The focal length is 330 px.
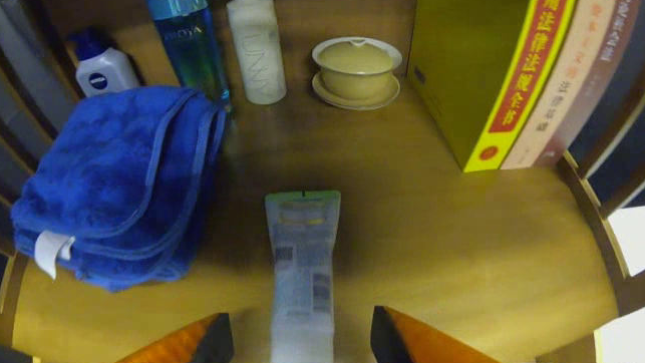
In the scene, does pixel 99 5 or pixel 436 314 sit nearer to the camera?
pixel 436 314

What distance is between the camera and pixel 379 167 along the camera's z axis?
0.268m

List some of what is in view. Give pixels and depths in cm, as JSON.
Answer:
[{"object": "small white-and-blue bottle", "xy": [104, 67], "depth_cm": 25.4}, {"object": "wooden countertop", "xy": [453, 248], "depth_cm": 21.7}, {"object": "saucer", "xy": [356, 104], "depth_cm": 30.5}, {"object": "white pump bottle", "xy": [256, 42], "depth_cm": 26.8}, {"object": "folded blue towel", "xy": [122, 182], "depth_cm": 17.9}, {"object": "pale squeeze tube", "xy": [302, 278], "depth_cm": 17.7}]

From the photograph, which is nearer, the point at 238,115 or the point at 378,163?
the point at 378,163

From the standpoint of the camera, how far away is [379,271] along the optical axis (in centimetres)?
20.9

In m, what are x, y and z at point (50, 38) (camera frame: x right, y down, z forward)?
(-0.285, -0.180, 0.225)

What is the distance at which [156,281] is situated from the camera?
203mm

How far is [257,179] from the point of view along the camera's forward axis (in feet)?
0.861

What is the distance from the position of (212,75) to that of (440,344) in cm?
29.1

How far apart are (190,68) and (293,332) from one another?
253mm

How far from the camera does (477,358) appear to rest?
0.088 meters

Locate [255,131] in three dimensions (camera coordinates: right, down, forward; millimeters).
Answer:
(-63, -54, 302)

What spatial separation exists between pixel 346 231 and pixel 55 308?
0.818ft

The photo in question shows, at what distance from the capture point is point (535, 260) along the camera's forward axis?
8.10 inches

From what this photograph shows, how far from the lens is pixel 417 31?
29.3 cm

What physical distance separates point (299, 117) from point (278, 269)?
0.182m

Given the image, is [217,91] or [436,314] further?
[217,91]

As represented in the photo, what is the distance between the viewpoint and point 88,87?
0.873 ft
